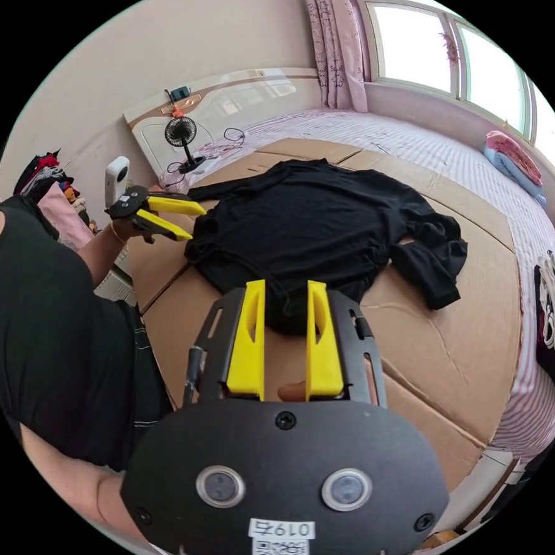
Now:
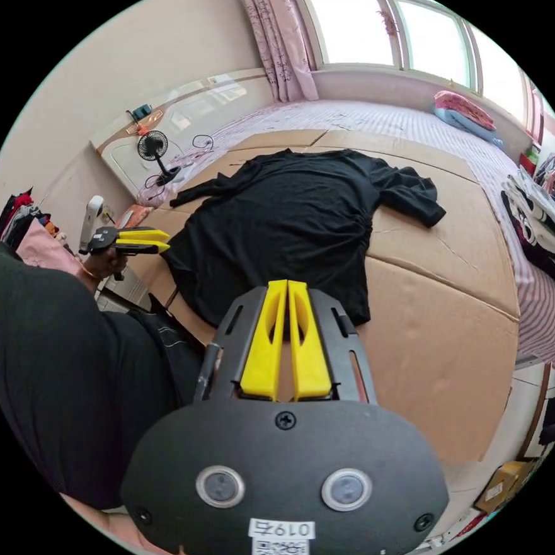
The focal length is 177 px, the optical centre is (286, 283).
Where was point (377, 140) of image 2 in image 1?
[413, 172]
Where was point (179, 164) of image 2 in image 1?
[206, 154]
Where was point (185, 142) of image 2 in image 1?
[218, 132]
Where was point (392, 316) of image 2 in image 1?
hidden
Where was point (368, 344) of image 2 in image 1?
hidden
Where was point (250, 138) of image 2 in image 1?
[281, 141]
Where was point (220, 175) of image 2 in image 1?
[231, 181]
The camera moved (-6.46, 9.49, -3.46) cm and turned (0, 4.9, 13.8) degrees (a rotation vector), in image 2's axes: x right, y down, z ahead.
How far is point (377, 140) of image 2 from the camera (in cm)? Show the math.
In image 1: (413, 172)
Lens distortion: too large to triangulate
Depth ~ 50.1 cm
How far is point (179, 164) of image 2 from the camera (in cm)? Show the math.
In image 1: (206, 154)
Lens distortion: too large to triangulate
Depth ~ 83.5 cm
